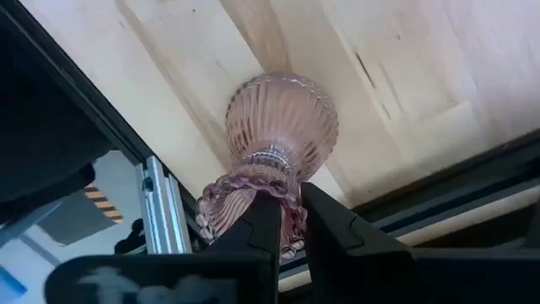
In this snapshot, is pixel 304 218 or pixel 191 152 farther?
pixel 191 152

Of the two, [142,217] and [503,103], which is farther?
[142,217]

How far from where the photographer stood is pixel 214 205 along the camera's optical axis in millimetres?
103

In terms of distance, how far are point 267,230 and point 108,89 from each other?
14.9cm

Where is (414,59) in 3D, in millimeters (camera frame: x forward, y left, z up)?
(145, -79, 49)

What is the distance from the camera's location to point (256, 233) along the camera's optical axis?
67mm

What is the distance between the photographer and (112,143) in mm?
180

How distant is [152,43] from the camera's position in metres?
0.152

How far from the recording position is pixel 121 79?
16.3cm

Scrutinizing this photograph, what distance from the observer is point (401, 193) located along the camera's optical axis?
17.9 centimetres

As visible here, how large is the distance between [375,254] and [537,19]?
157 millimetres

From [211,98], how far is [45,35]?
9.7 centimetres

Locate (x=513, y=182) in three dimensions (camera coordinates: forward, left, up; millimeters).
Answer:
(161, -146, -18)

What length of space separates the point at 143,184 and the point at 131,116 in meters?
0.046

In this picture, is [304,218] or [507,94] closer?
[304,218]

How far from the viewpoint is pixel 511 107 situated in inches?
5.98

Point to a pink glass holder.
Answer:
(274, 147)

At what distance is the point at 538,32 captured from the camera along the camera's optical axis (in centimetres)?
13.4
